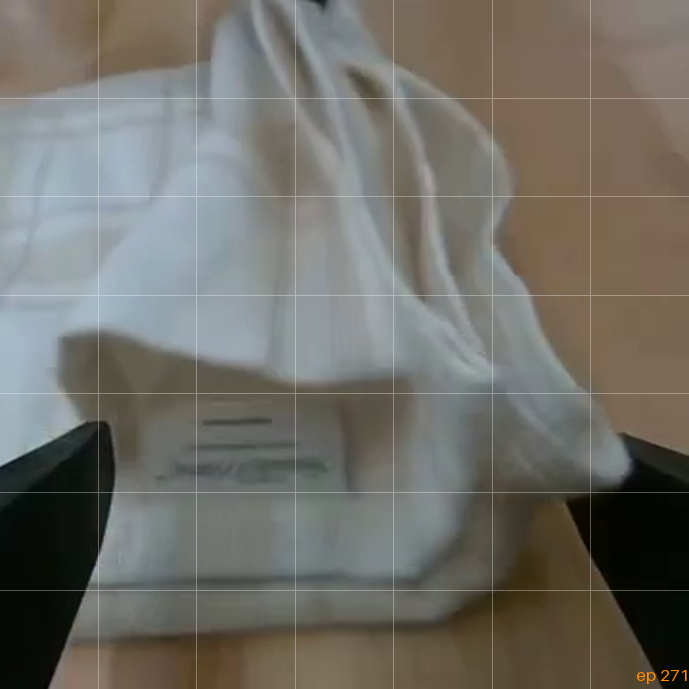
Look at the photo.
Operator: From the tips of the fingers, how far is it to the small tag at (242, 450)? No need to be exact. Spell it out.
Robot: One inch.
